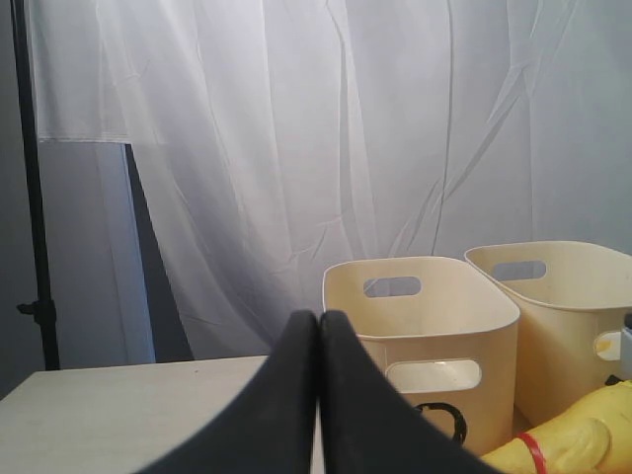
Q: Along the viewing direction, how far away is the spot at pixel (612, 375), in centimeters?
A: ~45.2cm
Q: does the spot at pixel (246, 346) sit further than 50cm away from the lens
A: yes
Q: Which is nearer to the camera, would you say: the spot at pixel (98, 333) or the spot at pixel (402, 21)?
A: the spot at pixel (402, 21)
